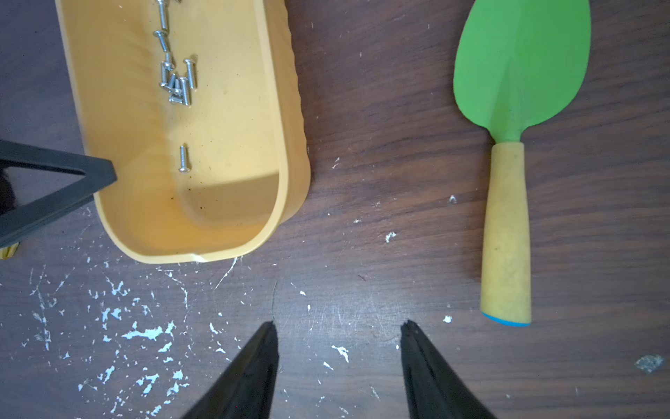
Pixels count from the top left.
Find the distance between the green trowel at column 506, row 232 and the camera. Report lengths in meters. No need to be exact. Just the number.
0.14
Find the distance between the spot at pixel column 379, row 206 and the camera. Report lengths in meters. No need to be exact. Just the number.
0.19
Find the distance between the spot at pixel column 492, row 344 and the camera. Report lengths in meters. No need to be exact. Just the number.
0.17
